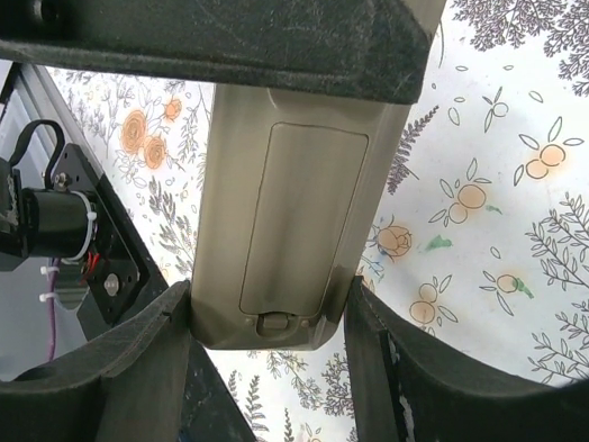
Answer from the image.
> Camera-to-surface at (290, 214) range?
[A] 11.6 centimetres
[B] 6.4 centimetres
A
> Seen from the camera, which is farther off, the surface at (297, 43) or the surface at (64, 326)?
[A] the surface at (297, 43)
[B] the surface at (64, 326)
B
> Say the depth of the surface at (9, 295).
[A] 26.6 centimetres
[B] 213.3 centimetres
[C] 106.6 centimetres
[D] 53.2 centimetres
D
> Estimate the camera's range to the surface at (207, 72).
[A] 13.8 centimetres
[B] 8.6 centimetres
B
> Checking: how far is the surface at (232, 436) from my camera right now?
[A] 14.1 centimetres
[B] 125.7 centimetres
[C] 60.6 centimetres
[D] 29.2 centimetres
D
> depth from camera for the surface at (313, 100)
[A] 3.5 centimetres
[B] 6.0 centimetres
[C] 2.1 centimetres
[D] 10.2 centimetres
D
